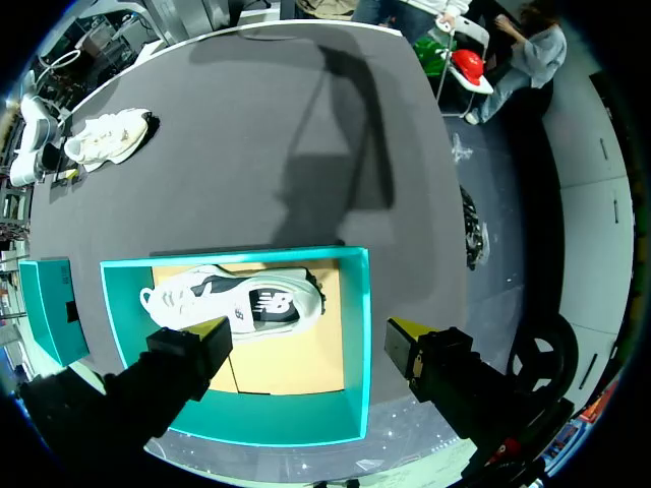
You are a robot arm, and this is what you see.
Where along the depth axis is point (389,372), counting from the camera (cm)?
36.8 cm
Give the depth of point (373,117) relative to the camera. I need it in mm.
368 mm
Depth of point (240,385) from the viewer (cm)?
33.5 cm
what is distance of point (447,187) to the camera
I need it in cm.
38.3 cm
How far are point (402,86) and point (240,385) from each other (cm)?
73.3 cm
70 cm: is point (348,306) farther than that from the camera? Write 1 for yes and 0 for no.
0
